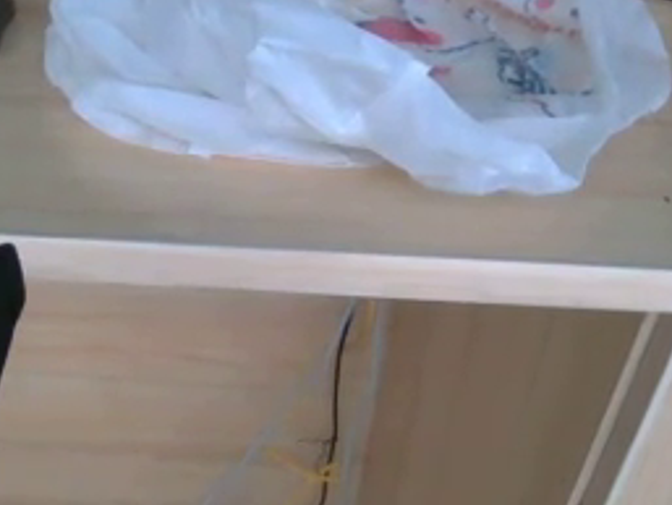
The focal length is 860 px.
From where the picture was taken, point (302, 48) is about 304 mm away.
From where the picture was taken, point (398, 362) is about 838 mm away.
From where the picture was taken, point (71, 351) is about 963 mm away.
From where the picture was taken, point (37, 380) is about 986 mm away.
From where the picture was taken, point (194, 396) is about 1008 mm away.
